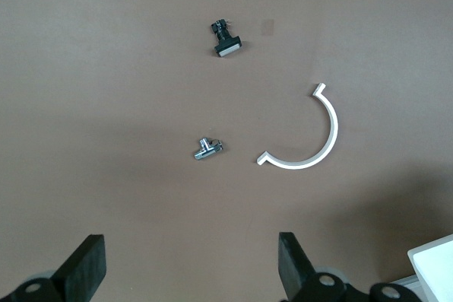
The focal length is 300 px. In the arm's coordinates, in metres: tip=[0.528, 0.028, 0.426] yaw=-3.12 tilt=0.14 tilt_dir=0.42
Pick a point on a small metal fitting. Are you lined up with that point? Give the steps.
Small metal fitting: pixel (212, 147)
Going straight down, the gripper lands at: (234, 129)
Error right in the image ≈ -0.043 m
Error up in the image ≈ -0.035 m
Image right, in the arm's axes = (cos(yaw), sin(yaw)) = (cos(-3.12), sin(-3.12)) = (-1.000, -0.022)
Image up, in the arm's axes = (-sin(yaw), cos(yaw)) = (0.022, -1.000)
Move = error right × image right + error up × image up = -0.043 × (-1.000, -0.022) + (-0.035) × (0.022, -1.000) = (0.042, 0.036) m
New position = tip + move = (0.528, 0.028) + (0.042, 0.036) = (0.570, 0.064) m
Distance to move = √(0.042² + 0.036²) = 0.055 m
Lined up (within 0.02 m)? 0.055 ≥ 0.02, so no
